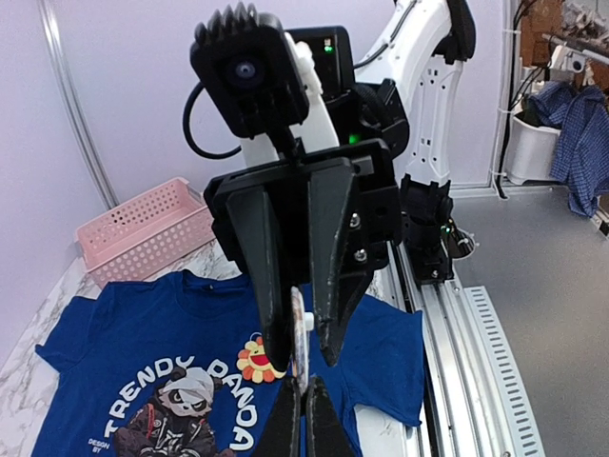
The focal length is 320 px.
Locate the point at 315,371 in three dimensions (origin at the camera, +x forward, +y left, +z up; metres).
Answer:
(0.381, -0.017, -0.188)

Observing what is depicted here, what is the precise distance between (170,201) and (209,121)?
221 millimetres

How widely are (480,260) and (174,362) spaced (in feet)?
1.759

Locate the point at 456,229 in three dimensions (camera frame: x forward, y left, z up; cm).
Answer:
(59.6, -30.8, -1.4)

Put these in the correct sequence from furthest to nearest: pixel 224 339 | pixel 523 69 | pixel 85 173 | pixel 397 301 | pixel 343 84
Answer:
pixel 85 173 → pixel 523 69 → pixel 397 301 → pixel 224 339 → pixel 343 84

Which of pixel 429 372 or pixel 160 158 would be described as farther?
pixel 160 158

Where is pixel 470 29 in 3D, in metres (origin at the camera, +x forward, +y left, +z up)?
(0.345, -0.229, 0.263)

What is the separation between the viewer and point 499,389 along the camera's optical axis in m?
0.329

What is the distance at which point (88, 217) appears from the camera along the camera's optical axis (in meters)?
0.734

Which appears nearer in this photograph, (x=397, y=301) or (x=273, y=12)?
(x=397, y=301)

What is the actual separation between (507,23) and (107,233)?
101.2cm

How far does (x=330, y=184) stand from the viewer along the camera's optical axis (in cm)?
13.7

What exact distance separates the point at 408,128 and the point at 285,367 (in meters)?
0.234

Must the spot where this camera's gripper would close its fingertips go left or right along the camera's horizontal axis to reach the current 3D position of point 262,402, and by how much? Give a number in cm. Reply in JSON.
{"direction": "left", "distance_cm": 4.9}

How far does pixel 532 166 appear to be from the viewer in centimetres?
67.1

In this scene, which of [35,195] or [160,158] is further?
[160,158]

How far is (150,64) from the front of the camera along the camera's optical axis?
615 millimetres

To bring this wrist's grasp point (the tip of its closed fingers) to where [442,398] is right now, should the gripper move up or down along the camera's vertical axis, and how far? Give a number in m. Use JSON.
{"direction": "down", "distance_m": 0.168}

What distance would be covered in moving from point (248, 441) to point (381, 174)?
1.087 ft

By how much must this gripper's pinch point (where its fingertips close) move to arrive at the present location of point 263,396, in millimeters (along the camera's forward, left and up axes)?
(269, 48, -162)

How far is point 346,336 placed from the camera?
1.378ft

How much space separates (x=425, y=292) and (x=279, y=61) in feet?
1.530

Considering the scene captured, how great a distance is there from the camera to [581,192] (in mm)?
559

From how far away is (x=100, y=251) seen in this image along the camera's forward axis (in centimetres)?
66.8

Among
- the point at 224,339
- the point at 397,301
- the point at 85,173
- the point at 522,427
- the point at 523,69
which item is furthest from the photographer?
the point at 85,173

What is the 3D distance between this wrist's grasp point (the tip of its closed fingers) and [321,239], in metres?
0.056

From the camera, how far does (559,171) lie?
0.623 meters
